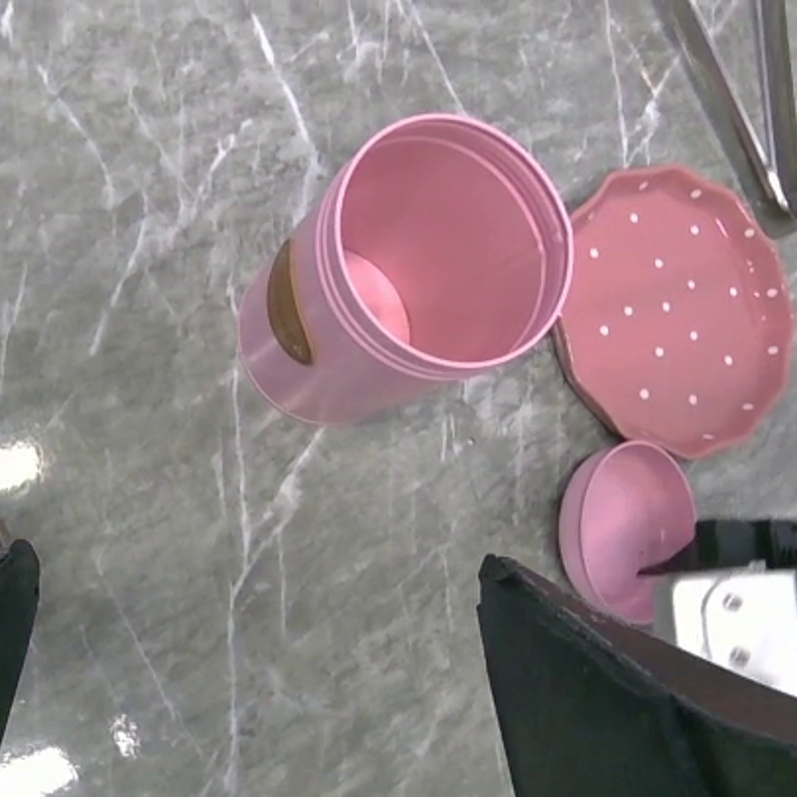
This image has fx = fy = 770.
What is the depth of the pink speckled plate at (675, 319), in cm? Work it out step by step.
Real size ≈ 18.6 cm
Opposite edges: (658, 443), (698, 177)
Size in pixels = sqrt((698 - 658)^2 + (443 - 177)^2) = 269 px
Distance from the camera = focal length * real size / size in pixels = 770 * 18.6 / 269 = 53.2 cm
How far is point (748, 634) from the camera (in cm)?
28.1
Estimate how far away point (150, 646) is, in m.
0.408
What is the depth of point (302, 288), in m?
0.328
